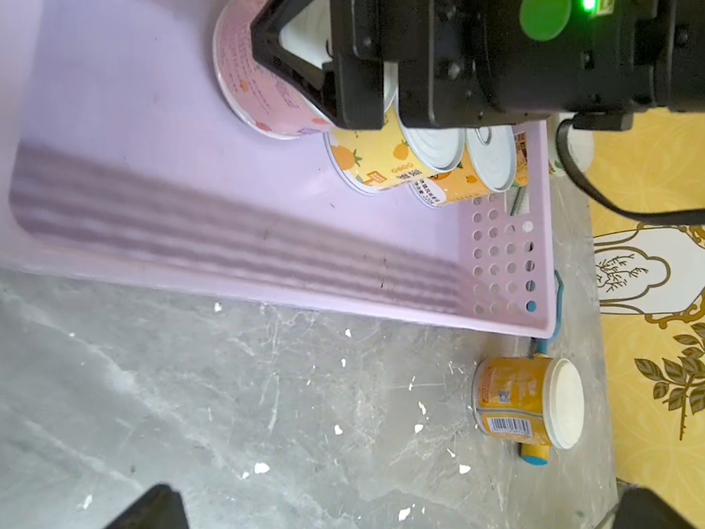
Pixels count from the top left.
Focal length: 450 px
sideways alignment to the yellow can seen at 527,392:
right: 109 mm
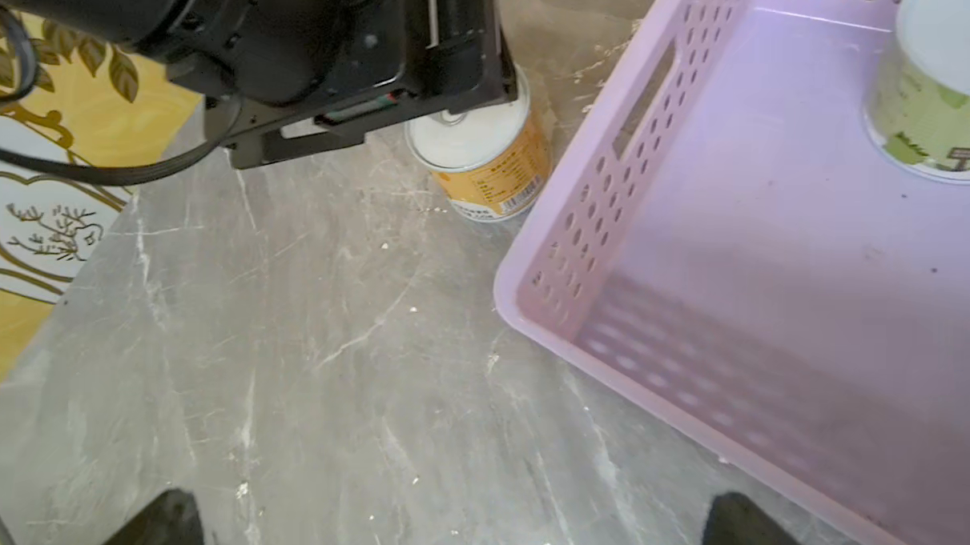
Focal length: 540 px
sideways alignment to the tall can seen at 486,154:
right: 23 mm
